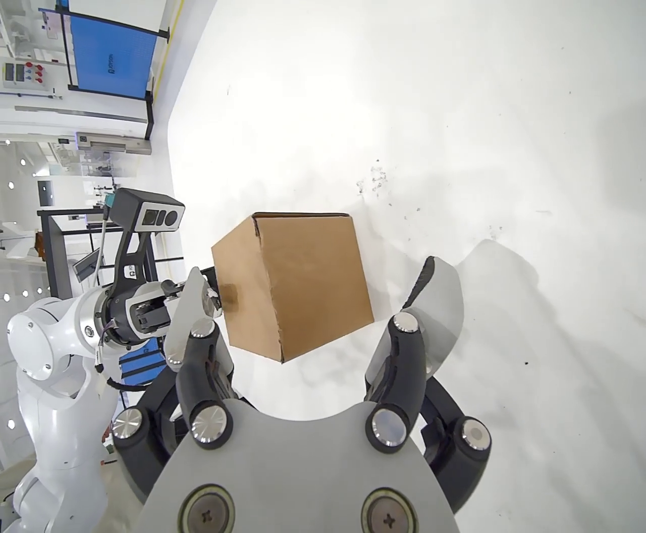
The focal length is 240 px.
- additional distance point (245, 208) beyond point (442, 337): 10 in
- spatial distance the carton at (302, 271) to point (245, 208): 8 in
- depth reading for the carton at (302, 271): 6 in
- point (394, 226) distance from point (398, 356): 4 in
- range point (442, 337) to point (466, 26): 6 in
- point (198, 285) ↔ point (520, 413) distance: 7 in
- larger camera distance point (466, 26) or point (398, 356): point (466, 26)
